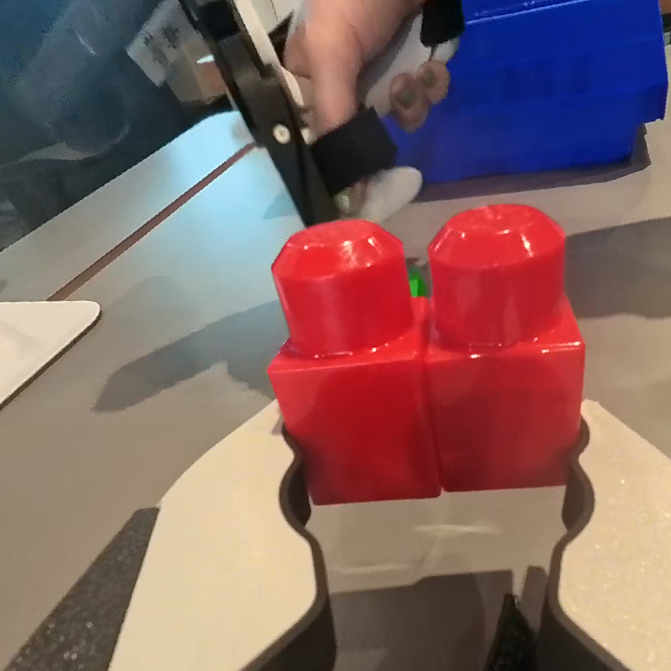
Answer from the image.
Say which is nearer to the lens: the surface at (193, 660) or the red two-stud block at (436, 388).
The surface at (193, 660) is the nearer one.
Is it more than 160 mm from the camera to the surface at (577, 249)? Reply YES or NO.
YES
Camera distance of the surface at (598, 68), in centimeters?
35.2 cm, roughly.
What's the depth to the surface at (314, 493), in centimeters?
11.7 cm from the camera.
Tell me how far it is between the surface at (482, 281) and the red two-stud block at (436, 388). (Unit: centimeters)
~2.3 cm
